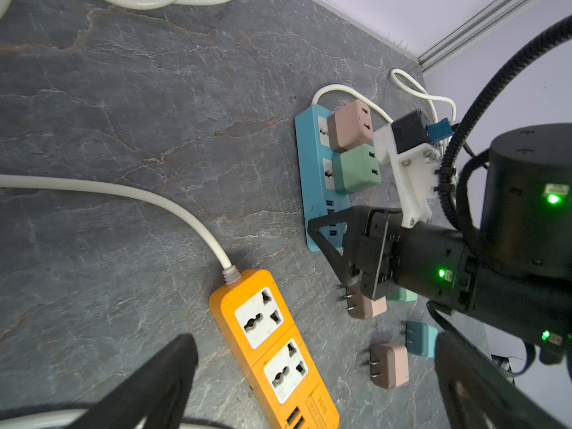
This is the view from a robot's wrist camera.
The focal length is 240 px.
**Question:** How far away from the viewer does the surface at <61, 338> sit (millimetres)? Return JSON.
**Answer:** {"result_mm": 169}

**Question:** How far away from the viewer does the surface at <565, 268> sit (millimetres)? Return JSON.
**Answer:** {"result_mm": 104}

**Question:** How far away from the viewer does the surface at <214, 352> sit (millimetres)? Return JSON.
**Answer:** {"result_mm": 211}

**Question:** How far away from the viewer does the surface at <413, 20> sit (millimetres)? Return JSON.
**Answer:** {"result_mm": 475}

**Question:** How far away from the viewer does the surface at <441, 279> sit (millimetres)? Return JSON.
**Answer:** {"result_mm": 161}

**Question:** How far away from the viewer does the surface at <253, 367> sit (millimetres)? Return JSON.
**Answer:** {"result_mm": 194}

